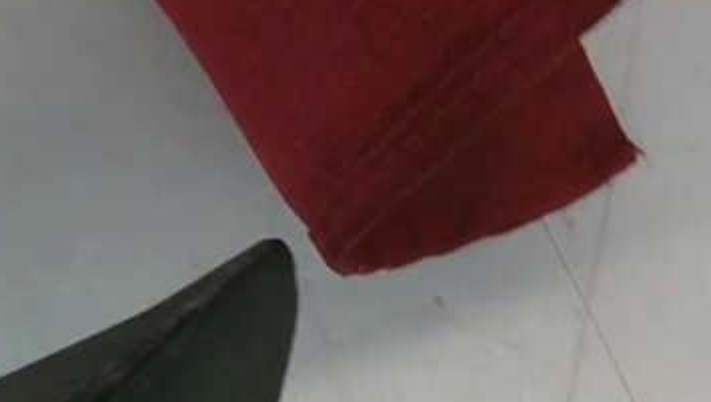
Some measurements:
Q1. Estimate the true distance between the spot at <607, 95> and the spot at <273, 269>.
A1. 11.6 cm

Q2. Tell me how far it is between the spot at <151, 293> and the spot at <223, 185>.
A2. 3.0 cm

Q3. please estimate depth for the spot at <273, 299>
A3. 14.4 cm

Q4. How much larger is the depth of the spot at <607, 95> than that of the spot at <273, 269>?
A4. 7.6 cm

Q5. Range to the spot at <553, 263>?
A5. 21.5 cm

